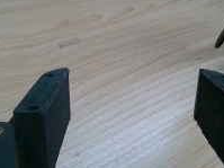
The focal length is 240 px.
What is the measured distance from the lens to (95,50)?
0.232 meters

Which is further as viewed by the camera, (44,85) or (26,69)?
(26,69)

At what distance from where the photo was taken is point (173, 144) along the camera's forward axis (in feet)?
0.543

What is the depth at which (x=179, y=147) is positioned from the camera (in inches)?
6.48

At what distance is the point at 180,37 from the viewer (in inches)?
10.64

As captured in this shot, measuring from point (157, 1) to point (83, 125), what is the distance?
234mm

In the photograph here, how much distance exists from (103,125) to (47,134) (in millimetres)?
98

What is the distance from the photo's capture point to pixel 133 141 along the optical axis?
163mm

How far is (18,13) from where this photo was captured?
0.863 ft

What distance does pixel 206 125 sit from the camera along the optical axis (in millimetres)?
95

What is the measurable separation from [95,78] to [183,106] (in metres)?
0.075

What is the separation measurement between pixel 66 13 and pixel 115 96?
135 mm

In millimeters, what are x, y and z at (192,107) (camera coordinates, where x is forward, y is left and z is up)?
(194, -63, -18)

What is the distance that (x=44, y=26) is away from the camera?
250 millimetres

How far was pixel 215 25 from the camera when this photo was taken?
305mm

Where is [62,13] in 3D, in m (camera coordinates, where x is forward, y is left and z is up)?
(0.276, 0.057, 0.082)

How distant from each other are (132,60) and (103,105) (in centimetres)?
6.4

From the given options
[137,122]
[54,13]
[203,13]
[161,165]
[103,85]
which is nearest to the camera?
[161,165]

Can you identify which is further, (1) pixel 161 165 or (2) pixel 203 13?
(2) pixel 203 13

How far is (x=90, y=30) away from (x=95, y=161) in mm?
149

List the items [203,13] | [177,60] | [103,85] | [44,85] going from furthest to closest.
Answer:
[203,13]
[177,60]
[103,85]
[44,85]

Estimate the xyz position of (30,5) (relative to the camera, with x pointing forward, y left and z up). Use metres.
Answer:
(0.279, 0.095, 0.092)

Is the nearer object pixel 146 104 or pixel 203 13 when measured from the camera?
pixel 146 104
